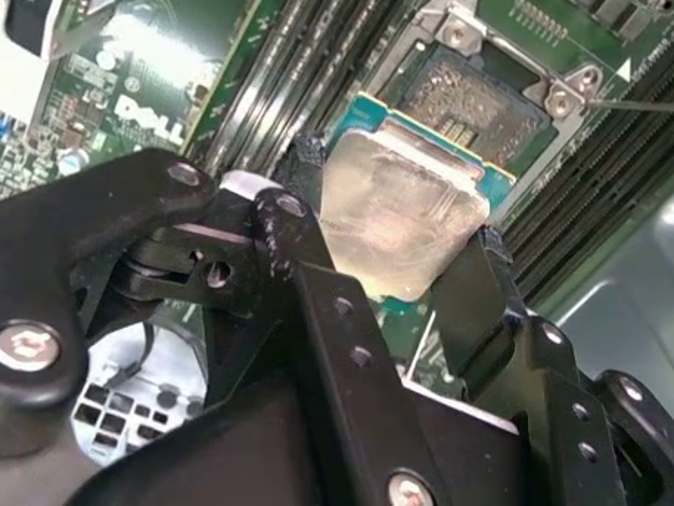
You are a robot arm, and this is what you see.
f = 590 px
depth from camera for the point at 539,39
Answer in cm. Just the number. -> 19.8
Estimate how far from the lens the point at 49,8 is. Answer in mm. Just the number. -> 130
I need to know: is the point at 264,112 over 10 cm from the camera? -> Yes.
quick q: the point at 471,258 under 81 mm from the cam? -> No.
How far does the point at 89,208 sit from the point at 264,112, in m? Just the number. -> 0.136
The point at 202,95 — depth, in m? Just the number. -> 0.213
